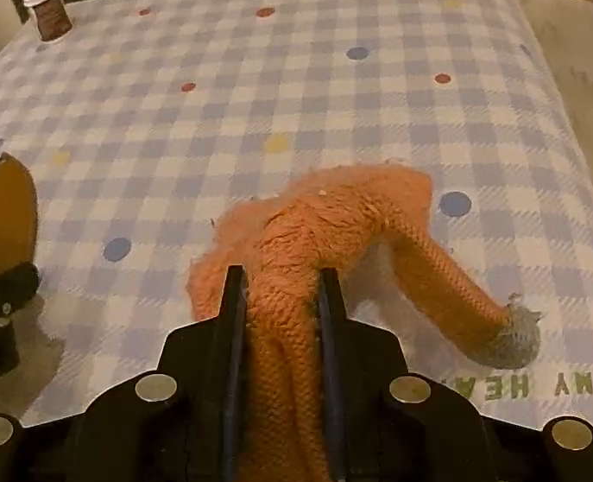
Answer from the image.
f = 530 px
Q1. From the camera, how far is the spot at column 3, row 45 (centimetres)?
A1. 114.2 centimetres.

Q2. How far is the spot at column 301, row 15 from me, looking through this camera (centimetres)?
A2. 36.3 centimetres.

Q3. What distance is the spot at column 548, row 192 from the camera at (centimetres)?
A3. 23.7 centimetres.

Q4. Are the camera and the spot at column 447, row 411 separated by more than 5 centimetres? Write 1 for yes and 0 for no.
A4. 1

